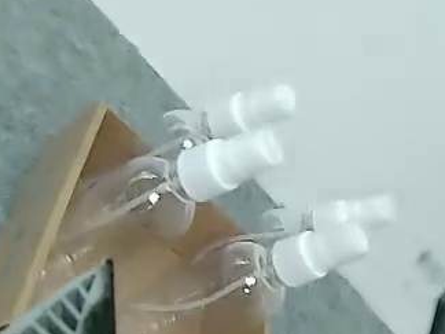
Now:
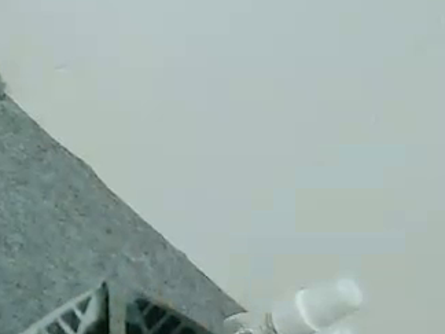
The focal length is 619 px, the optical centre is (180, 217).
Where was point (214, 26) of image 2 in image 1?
out of view
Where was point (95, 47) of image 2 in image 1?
out of view
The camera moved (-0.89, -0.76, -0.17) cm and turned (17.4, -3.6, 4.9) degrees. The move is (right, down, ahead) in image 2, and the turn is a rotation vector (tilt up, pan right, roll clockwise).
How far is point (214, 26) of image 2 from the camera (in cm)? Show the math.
Same point in image 1: out of view, so can't triangulate
Depth ≈ 44.7 cm
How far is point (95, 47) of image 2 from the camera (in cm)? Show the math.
Same point in image 1: out of view, so can't triangulate
Depth ≈ 48.1 cm
